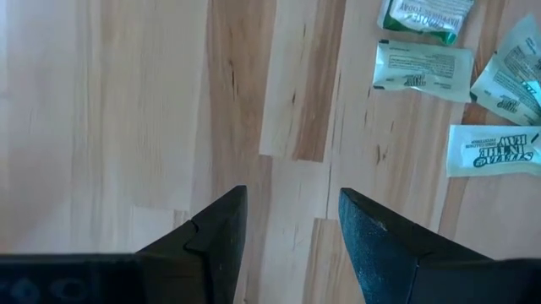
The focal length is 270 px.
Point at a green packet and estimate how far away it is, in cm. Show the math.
Location: (433, 17)
Edge pixels: (378, 22), (463, 22)
Size in the image = 463 − 378 = 85 px
Actual size ≈ 5.3 cm
Depth = focal length × actual size / size in the image = 270 × 5.3 / 85 = 16.8 cm
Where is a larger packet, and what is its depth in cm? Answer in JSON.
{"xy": [505, 88], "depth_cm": 17.6}
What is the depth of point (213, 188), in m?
0.19
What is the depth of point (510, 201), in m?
0.19
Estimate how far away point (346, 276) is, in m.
0.20
